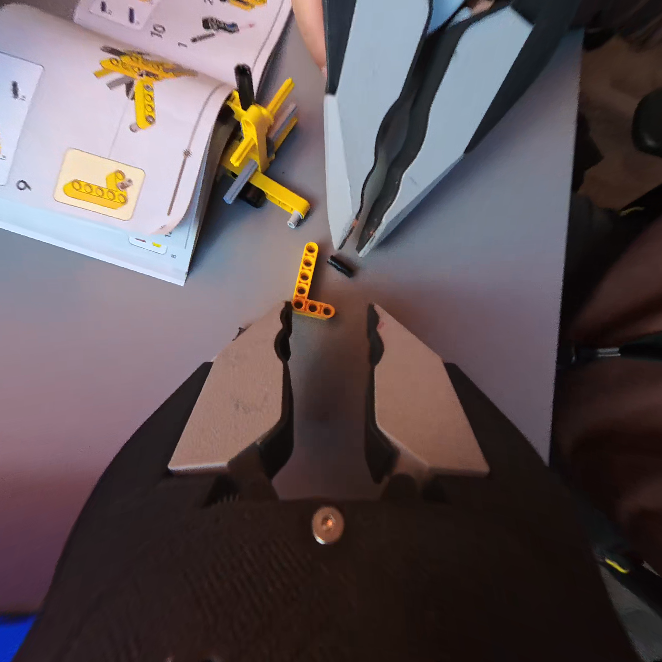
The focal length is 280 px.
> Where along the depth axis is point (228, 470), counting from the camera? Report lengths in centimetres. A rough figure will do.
6 centimetres
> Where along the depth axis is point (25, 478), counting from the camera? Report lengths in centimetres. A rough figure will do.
13 centimetres
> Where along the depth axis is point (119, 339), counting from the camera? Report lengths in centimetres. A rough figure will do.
14 centimetres
